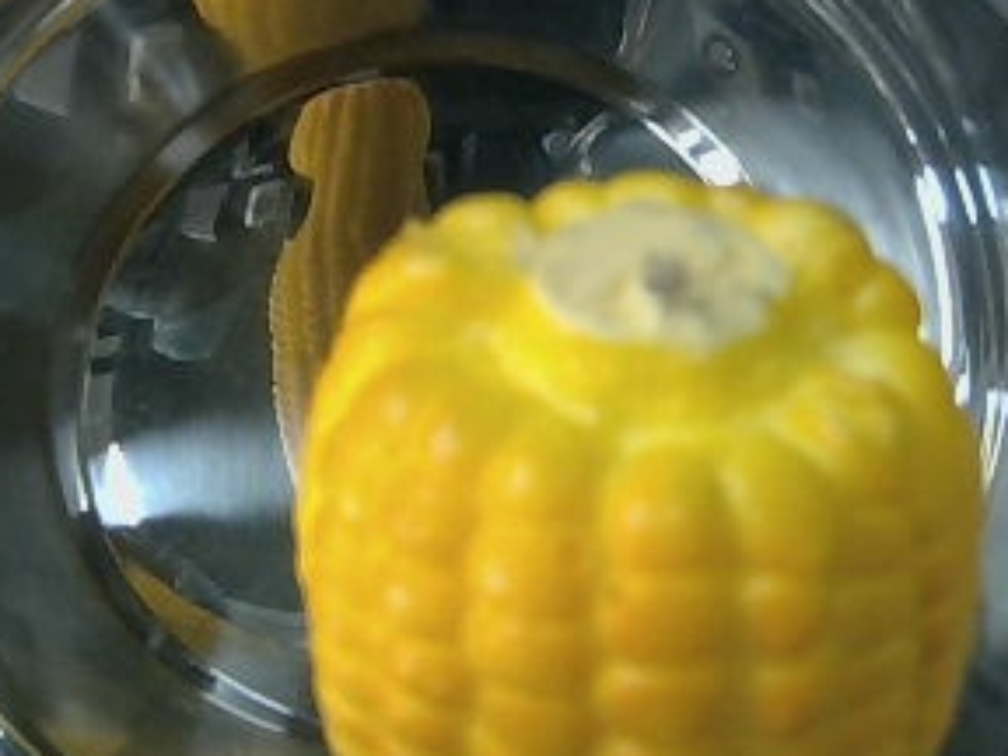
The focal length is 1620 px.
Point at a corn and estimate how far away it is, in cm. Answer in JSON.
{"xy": [645, 484], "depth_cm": 9.8}
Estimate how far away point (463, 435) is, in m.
0.099
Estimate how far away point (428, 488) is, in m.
0.099
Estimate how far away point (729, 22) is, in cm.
26.6
